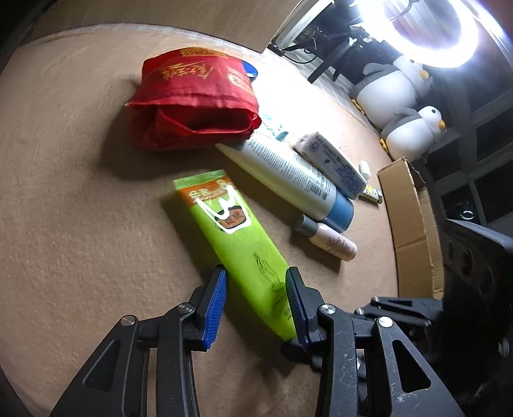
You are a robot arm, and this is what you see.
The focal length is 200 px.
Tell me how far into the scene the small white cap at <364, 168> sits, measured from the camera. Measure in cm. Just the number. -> 26.8
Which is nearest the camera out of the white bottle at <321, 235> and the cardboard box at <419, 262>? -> white bottle
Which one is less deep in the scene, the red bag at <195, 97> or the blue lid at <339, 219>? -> red bag
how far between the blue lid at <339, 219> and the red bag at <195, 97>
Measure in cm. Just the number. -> 14.8
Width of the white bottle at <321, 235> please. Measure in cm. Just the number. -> 1.9
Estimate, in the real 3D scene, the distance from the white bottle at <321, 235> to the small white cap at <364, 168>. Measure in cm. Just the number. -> 18.6
